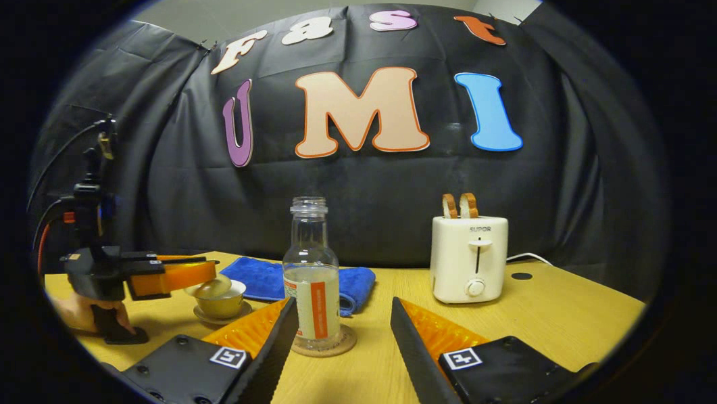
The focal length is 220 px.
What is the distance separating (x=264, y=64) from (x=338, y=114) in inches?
19.53

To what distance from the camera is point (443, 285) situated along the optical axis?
1.147ft

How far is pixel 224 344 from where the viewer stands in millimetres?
68

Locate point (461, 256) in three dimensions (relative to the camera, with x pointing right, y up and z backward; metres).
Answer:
(0.179, -0.105, -0.330)

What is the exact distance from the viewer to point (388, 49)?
585mm

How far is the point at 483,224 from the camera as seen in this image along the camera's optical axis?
31.5cm

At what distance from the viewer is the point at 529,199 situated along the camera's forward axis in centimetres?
49.1

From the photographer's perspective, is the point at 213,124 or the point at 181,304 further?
the point at 213,124

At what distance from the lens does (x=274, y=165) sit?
0.672 m

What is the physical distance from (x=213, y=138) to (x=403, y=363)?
3.355 feet

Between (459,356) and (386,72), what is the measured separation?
760 millimetres

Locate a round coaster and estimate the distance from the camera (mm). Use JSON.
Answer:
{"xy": [326, 347], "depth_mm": 225}

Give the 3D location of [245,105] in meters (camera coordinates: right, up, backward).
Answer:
(-0.386, 0.385, -0.603)

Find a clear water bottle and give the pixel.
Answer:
[313,278]

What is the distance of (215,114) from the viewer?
735 millimetres

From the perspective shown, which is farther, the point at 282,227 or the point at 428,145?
the point at 282,227

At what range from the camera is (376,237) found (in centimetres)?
62.6

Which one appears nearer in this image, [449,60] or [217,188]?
[449,60]

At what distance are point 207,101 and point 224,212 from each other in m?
0.646

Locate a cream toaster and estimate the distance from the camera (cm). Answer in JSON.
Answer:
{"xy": [468, 258], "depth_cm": 32.4}

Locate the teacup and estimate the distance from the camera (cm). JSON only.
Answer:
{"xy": [223, 306], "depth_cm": 24.0}
